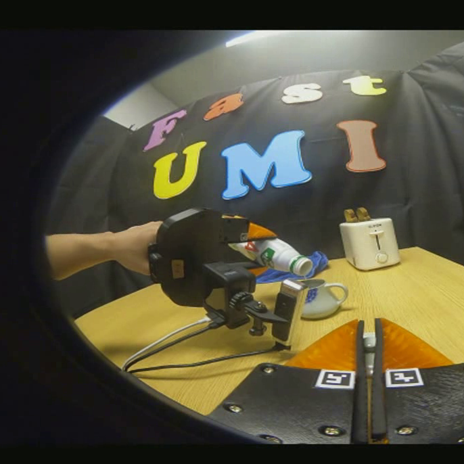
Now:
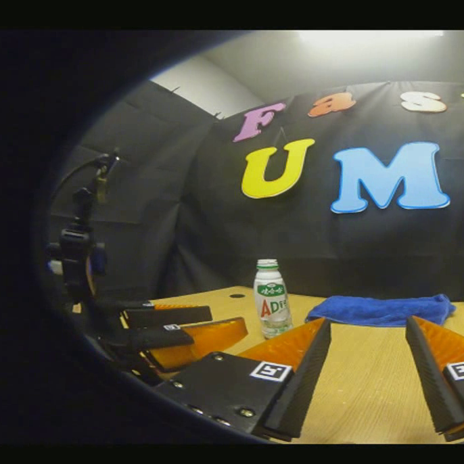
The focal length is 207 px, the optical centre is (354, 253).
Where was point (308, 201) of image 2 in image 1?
[205, 194]
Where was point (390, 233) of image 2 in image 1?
[269, 208]
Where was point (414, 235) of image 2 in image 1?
[285, 207]
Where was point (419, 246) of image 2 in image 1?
[291, 215]
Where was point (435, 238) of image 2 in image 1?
[304, 207]
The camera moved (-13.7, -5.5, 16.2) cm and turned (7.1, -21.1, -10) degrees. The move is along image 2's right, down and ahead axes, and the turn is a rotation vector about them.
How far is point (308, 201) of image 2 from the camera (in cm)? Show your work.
Match in image 1: (205, 194)
Lens distortion: too large to triangulate
Depth ≈ 72.2 cm
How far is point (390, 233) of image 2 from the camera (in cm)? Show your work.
Match in image 1: (269, 208)
Lens distortion: too large to triangulate
Depth ≈ 64.8 cm
